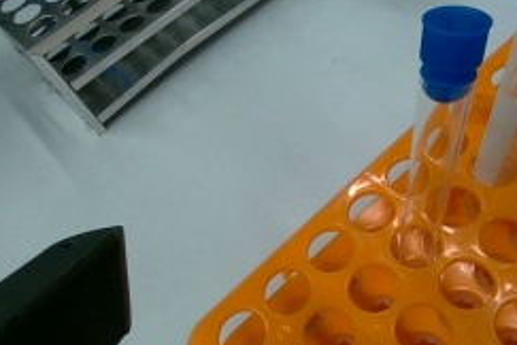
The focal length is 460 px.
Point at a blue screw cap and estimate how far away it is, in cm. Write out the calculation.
Pixel: (454, 24)
Opposite edges: (451, 102), (458, 6)
Size in the image = √((458 - 451)² + (102 - 6)²) = 96 px
True size ≈ 2.3 cm
Distance from the camera = focal length × true size / size in the image = 460 × 2.3 / 96 = 11.0 cm
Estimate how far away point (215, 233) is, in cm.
25.3
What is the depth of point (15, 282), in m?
0.07
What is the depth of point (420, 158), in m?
0.14
